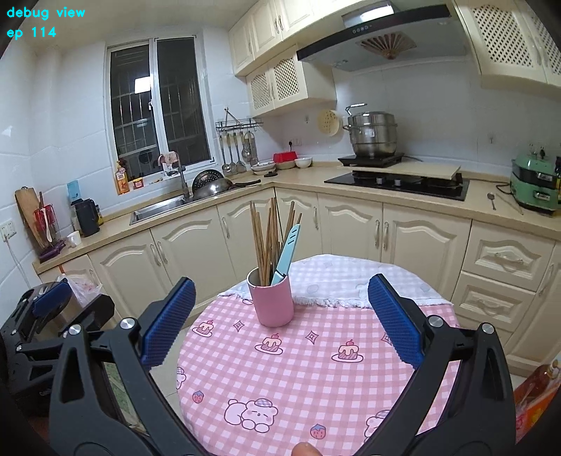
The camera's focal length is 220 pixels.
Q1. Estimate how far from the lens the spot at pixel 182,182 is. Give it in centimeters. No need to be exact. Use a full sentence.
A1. The distance between the lens and the spot at pixel 182,182 is 152 centimeters.

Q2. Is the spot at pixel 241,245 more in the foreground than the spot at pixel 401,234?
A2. nope

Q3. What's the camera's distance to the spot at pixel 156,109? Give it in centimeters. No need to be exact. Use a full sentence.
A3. Along the camera's viewing axis, the spot at pixel 156,109 is 144 centimeters out.

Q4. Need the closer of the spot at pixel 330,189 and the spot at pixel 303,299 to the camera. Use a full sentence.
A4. Of the spot at pixel 330,189 and the spot at pixel 303,299, nearest the camera position is the spot at pixel 303,299.

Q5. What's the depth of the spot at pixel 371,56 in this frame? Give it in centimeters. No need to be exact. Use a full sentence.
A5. The spot at pixel 371,56 appears at a camera distance of 98 centimeters.

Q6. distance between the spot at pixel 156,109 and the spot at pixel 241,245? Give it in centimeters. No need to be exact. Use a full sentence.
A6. The 3D distance between the spot at pixel 156,109 and the spot at pixel 241,245 comes to 135 centimeters.

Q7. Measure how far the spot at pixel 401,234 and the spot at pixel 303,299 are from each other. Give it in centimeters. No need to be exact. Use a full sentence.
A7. Taking depth into account, the spot at pixel 401,234 and the spot at pixel 303,299 are 61 centimeters apart.

